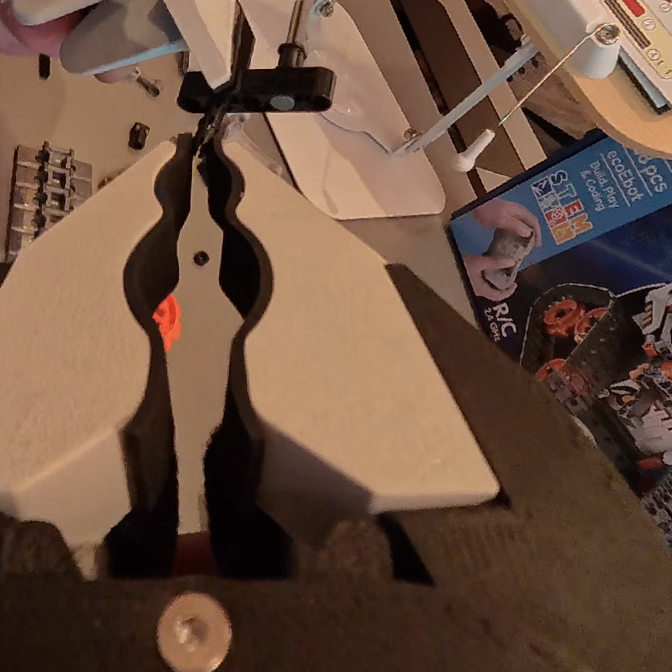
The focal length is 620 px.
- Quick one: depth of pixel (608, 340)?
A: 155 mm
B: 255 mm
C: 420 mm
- C: 420 mm
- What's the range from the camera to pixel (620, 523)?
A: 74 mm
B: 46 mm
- A: 74 mm
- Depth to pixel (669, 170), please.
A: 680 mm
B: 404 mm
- B: 404 mm
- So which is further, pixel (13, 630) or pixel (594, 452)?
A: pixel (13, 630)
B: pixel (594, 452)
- B: pixel (594, 452)
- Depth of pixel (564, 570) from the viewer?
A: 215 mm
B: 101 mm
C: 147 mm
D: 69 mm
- D: 69 mm
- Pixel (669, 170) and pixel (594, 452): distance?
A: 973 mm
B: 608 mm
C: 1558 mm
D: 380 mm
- D: 380 mm
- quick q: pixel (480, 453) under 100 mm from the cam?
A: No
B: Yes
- B: Yes
